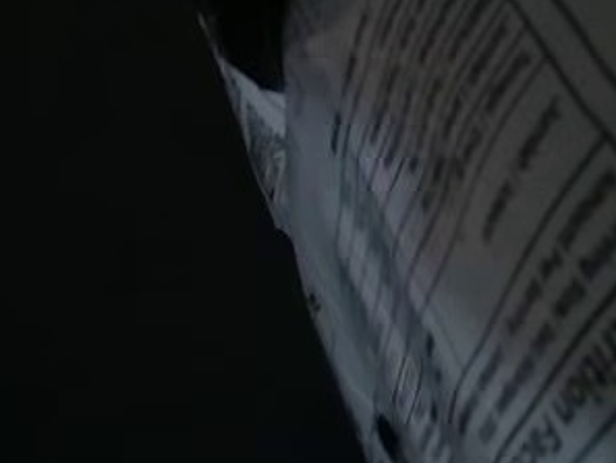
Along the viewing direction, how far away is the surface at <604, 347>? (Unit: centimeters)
around 7.0 centimeters

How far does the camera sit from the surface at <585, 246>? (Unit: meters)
around 0.069 meters

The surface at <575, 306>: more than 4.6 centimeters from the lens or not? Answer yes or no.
yes

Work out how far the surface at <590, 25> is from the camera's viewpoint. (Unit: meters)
around 0.066 meters

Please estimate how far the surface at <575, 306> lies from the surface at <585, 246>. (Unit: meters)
around 0.005 meters

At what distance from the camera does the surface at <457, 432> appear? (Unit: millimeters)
around 82 millimeters

